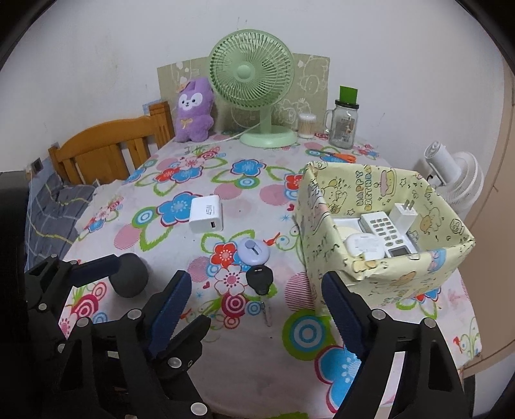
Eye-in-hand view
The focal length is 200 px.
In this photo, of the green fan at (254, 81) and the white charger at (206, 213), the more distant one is the green fan.
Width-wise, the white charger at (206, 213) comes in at 48 mm.
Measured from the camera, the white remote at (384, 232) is 227 mm away.
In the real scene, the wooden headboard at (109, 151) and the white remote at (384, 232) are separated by 1024 mm, point to point.
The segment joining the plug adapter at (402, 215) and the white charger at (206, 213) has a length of 281 mm.
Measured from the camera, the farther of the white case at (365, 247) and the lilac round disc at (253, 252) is the lilac round disc.
